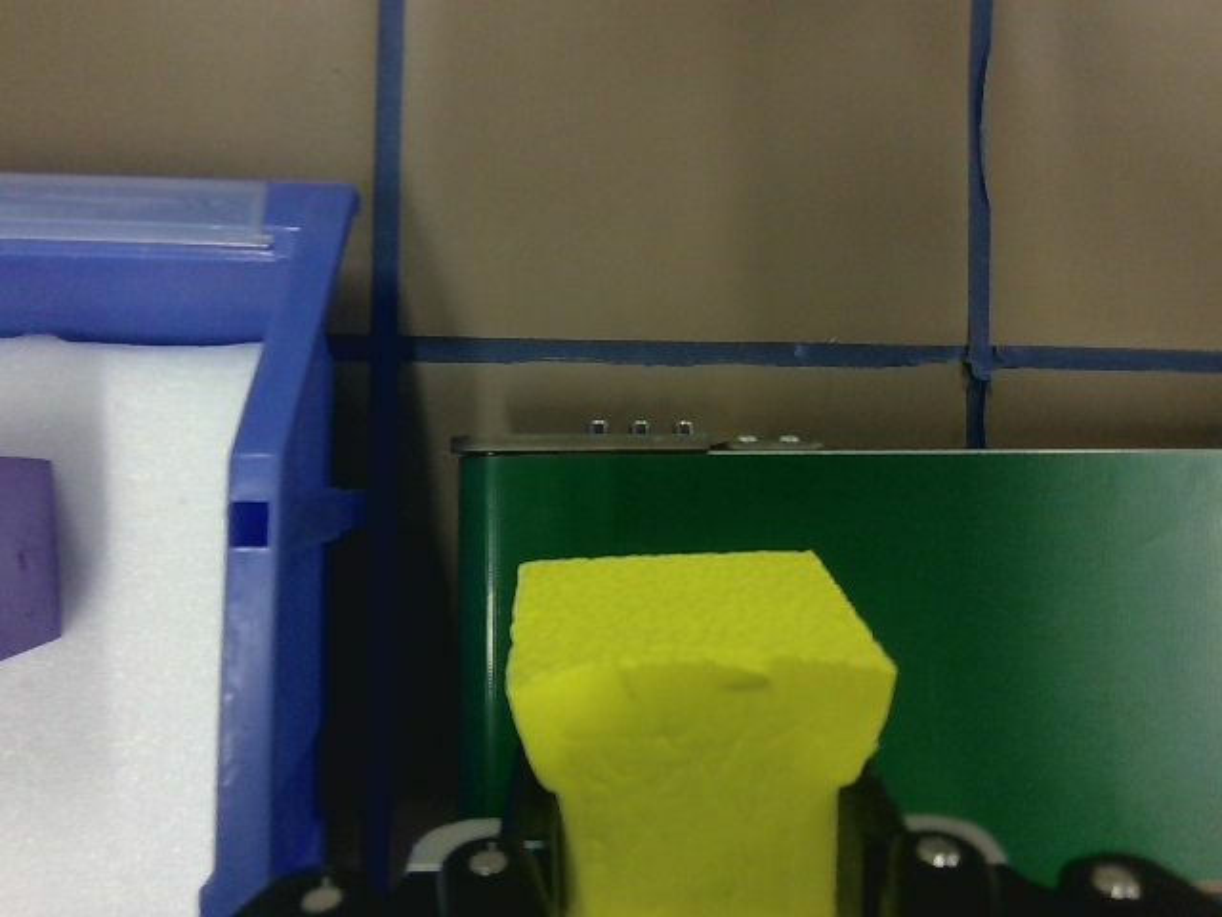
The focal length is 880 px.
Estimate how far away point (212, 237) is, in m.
0.271
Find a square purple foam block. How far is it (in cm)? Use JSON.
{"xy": [27, 488], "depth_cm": 27.9}
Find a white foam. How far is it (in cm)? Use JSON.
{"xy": [107, 707], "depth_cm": 29.4}
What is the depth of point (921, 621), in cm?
29.1
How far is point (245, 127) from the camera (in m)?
0.335
